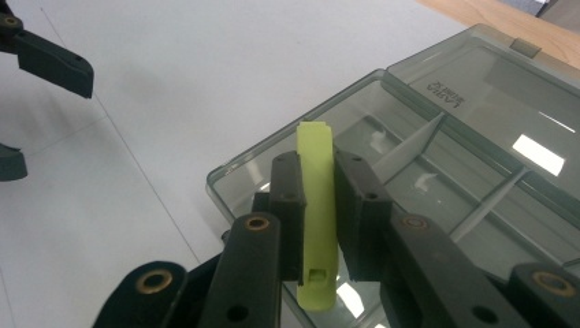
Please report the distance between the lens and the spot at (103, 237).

17.9 centimeters

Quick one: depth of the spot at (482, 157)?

16.7 centimeters

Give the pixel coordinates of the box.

(439, 170)

